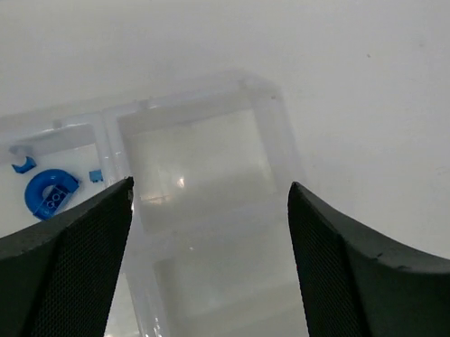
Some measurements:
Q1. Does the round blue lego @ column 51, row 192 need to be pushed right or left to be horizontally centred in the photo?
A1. right

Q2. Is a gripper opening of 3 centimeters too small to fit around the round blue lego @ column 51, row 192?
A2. yes

